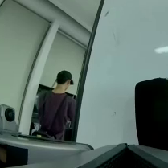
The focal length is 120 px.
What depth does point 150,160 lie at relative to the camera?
2.63 inches

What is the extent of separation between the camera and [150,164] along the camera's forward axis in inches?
2.50

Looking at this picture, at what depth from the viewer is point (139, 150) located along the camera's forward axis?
0.085 m

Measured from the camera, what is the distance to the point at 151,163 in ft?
0.207

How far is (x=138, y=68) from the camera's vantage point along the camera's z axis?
0.206 metres
